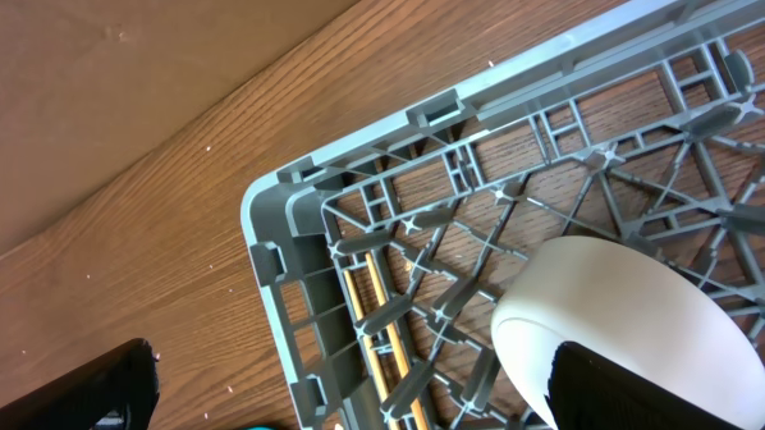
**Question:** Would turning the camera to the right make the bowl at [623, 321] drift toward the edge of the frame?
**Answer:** No

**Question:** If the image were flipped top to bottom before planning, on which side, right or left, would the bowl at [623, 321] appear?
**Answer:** Right

